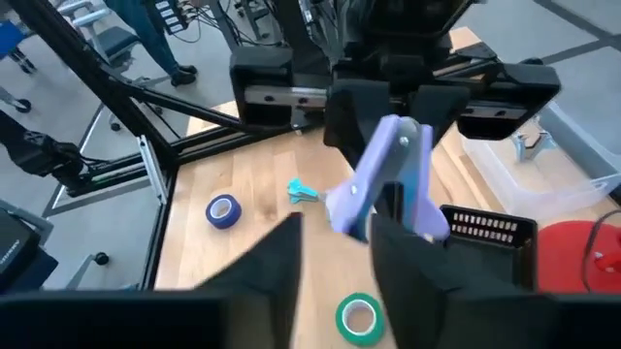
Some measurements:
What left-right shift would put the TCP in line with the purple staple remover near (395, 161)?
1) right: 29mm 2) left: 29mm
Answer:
1
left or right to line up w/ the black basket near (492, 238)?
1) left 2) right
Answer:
2
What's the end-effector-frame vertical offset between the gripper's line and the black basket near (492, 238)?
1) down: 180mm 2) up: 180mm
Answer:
1
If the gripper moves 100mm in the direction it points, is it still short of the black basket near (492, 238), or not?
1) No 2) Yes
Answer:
2
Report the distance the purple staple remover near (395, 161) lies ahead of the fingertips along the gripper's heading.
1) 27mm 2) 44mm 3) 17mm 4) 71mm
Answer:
2
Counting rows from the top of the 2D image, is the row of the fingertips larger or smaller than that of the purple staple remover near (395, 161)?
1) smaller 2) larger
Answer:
2
